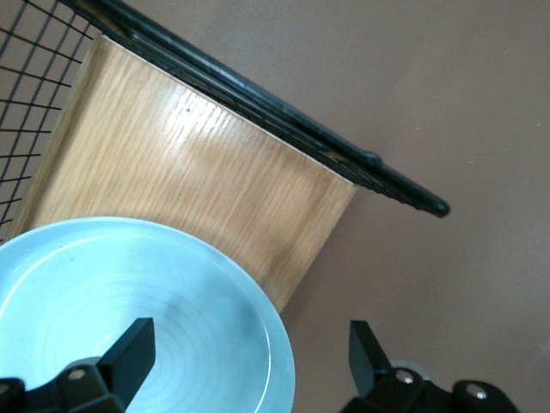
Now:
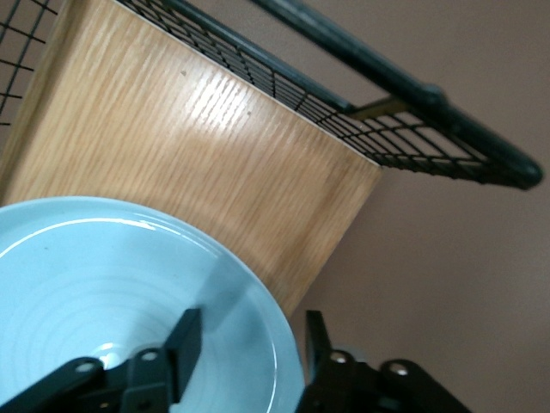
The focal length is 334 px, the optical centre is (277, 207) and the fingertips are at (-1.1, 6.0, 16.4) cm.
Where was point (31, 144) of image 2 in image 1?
[58, 171]
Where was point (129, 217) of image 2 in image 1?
[142, 232]
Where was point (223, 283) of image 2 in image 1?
[224, 285]
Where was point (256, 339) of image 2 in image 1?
[253, 333]
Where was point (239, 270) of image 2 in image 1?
[237, 274]
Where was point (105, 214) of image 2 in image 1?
[121, 230]
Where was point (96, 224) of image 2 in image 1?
[114, 238]
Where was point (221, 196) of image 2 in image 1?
[221, 212]
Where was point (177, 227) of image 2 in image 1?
[182, 239]
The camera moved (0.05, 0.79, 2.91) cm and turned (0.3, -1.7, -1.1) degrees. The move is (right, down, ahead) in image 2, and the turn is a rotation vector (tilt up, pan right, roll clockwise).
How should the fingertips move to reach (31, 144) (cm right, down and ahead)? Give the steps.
Same point in image 1: (58, 171)
Lens distortion: small
Without the rotation = (58, 171) rotated by (-0.3, 1.7, 1.1) degrees = (73, 169)
Disparity in x = 73 - 31 = 42 px
Pixels from centre = 73 - 277 = -204 px
Depth = (focal length × move right - pixels from centre × move ahead) / disparity = (334 × 0.05 - (-204) × 2.91) / 42 = (16.7 - (-593.64)) / 42 = 610.34 / 42 = 14.5 cm
Right of the camera = (x - centre x) × depth / focal length = (31 - 277) × 14.5 / 334 = -10.7 cm
Down from the camera = (y - centre y) × depth / focal length = (144 - 207) × 14.5 / 334 = -2.7 cm
Offset = (right, down, depth) - fingertips = (-10.7, -2.7, 14.5) - (-1.1, 6.0, 16.4) = (-9.6, -8.7, -1.9) cm
If I closed now, would that point be between the fingertips? no
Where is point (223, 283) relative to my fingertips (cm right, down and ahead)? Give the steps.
Same point in image 1: (224, 285)
Lens distortion: small, but the shift is too small to rely on once the turn is undone
Depth ≈ 15.3 cm
Right of the camera = (x - centre x) × depth / focal length = (223 - 277) × 15.3 / 334 = -2.5 cm
Down from the camera = (y - centre y) × depth / focal length = (283 - 207) × 15.3 / 334 = 3.5 cm
Offset = (right, down, depth) - fingertips = (-2.5, 3.5, 15.3) - (-1.1, 6.0, 16.4) = (-1.4, -2.5, -1.1) cm
If I closed now, would that point be between the fingertips? no
